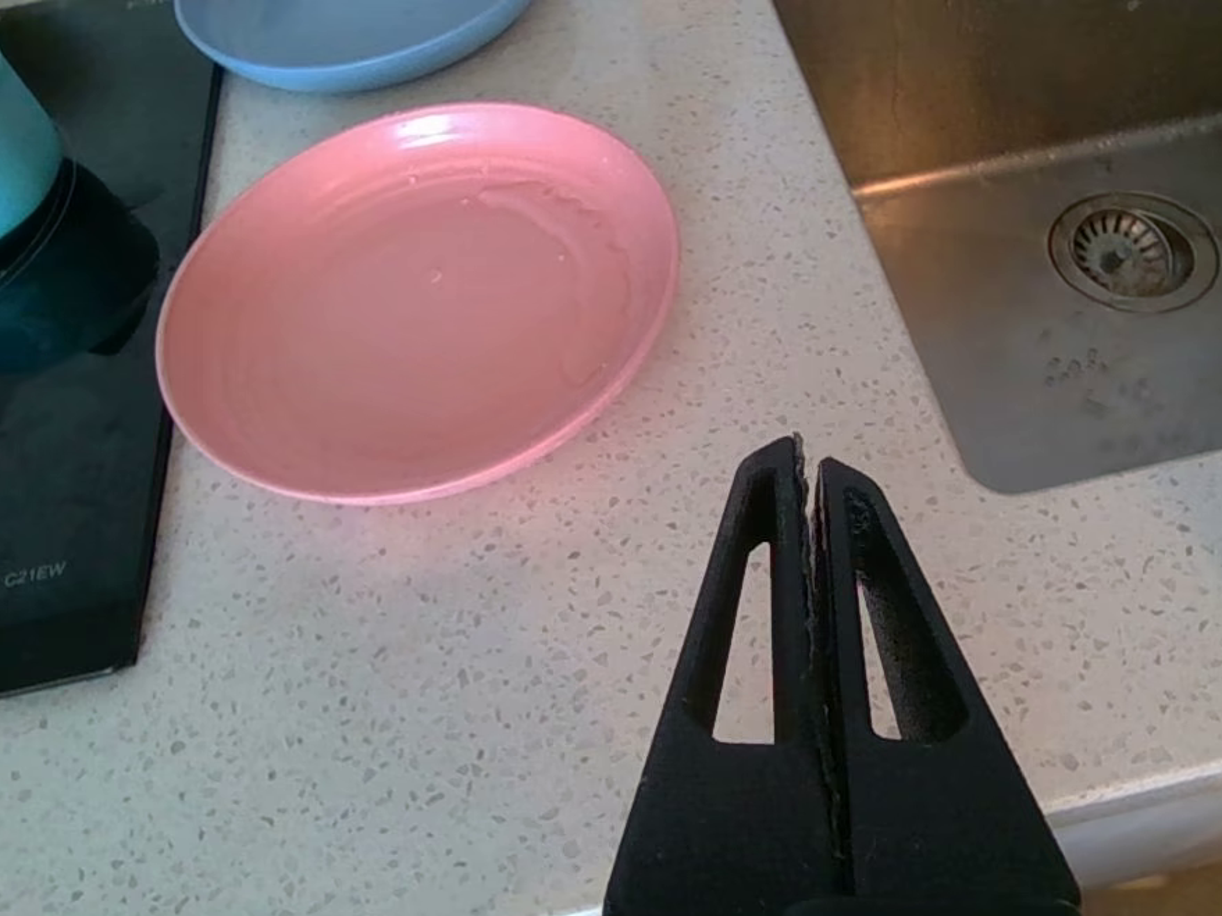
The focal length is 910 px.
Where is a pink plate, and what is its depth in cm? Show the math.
Location: (416, 299)
Opposite edges: (174, 416), (665, 195)
Apparent size = sqrt((665 - 174)^2 + (416 - 195)^2) = 538 px
True size ≈ 19.8 cm
Depth = focal length * true size / apparent size = 910 * 19.8 / 538 = 33.5 cm
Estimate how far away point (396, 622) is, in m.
0.301
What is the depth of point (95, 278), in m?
0.385
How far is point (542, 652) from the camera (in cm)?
29.2
